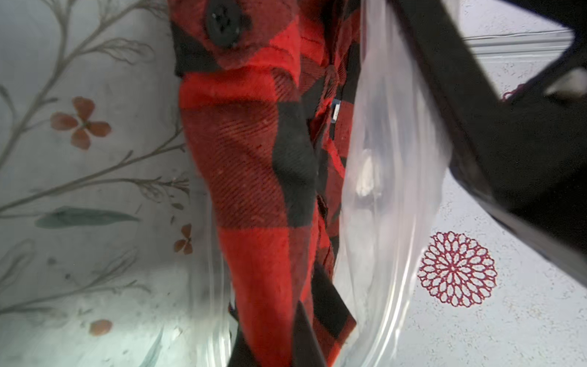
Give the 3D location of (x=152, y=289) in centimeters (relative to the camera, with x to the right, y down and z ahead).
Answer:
(-5.5, 3.9, 9.6)

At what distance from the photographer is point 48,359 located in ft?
0.23

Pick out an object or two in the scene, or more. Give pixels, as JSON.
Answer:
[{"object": "folded shirt", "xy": [250, 153]}]

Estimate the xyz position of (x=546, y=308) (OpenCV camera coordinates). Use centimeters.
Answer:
(53.7, 24.6, 56.7)

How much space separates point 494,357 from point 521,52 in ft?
2.19

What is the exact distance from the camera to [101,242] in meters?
0.08

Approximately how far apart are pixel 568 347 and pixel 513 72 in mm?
568

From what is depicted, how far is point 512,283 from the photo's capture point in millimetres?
596

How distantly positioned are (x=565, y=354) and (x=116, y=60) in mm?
855

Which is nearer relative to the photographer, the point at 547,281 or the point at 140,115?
the point at 140,115

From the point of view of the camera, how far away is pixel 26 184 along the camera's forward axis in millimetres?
60

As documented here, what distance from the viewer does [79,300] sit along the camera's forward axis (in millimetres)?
75

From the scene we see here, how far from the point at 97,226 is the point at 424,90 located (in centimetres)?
10.7

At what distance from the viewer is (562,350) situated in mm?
555

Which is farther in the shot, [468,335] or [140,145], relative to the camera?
[468,335]

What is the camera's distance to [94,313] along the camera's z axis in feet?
0.26

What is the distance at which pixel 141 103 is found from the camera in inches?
3.13

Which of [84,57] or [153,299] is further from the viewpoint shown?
[153,299]
